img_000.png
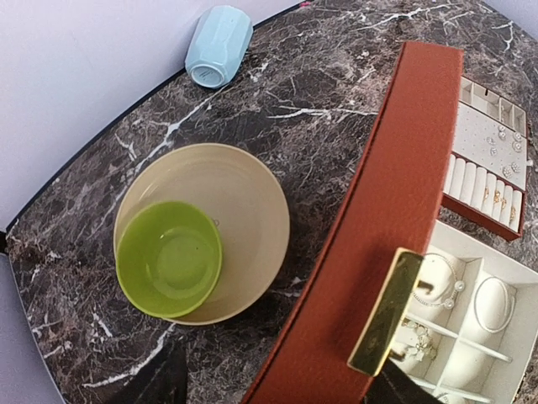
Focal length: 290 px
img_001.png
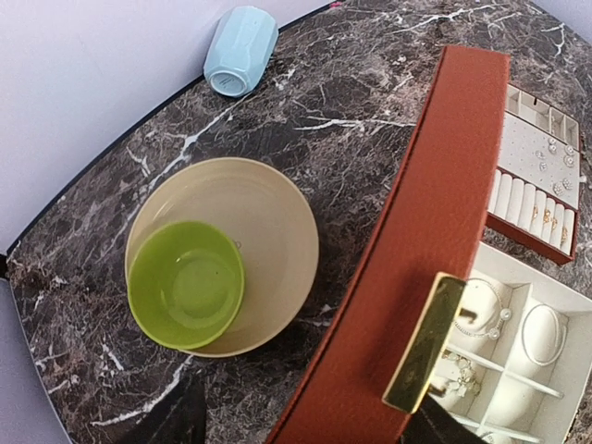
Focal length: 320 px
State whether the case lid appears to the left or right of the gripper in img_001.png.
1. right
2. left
1
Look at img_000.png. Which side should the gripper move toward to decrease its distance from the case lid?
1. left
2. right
2
